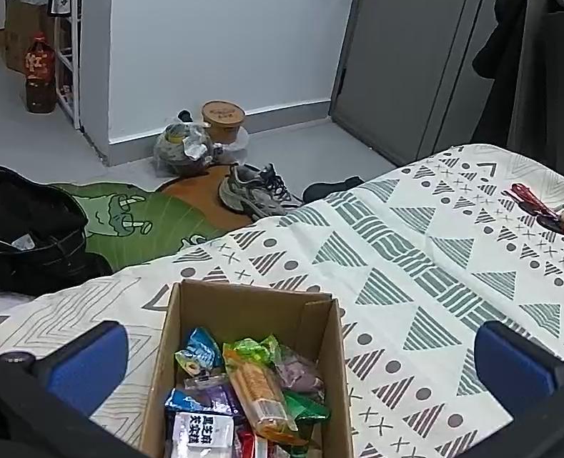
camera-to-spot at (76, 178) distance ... 1.496 metres.
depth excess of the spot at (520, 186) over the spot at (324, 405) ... 0.420 metres.
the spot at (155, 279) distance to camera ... 0.603 metres.
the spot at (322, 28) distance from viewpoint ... 1.796 metres.
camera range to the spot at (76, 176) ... 1.502 metres.
